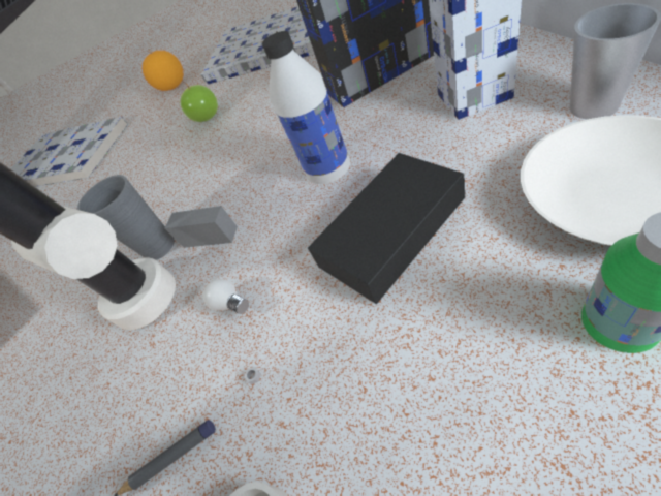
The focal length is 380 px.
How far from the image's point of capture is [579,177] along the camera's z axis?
1.228 ft

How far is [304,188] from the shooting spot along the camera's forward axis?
49.9cm

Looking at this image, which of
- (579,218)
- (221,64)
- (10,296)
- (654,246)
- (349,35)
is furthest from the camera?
(221,64)

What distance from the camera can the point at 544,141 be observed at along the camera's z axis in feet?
1.250

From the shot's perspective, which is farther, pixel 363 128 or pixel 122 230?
pixel 363 128

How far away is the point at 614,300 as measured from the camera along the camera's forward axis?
0.243 m

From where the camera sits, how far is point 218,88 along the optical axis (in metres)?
0.771

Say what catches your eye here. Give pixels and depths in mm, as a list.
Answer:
- block (201, 226): 458 mm
- box (388, 224): 368 mm
- book (69, 152): 756 mm
- cup (608, 58): 359 mm

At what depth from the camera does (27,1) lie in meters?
0.363

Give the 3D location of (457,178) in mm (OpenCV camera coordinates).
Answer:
(127, -70, 377)

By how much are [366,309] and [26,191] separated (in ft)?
1.035

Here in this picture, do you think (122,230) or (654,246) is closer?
(654,246)

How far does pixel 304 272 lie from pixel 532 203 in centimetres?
23.4

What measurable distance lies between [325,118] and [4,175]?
0.987 ft

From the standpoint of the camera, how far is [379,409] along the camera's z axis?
0.305 meters

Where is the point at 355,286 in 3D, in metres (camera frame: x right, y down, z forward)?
(0.025, 0.038, 0.366)

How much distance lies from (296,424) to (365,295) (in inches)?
5.09

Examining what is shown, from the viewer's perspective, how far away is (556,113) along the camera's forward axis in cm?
44.2
